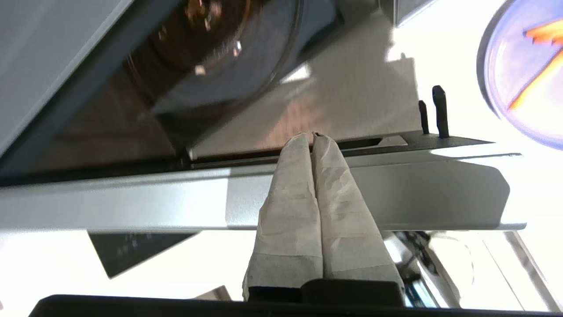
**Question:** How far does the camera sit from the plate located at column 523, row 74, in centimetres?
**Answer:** 30.9

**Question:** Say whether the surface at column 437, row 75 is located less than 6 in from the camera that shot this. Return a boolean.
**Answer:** false

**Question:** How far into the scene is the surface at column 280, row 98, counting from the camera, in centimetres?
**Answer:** 41.8

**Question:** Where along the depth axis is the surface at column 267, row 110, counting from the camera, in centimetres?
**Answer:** 42.9

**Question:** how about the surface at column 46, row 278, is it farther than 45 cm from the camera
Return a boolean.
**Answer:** true

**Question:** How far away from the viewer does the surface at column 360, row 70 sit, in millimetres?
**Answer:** 372

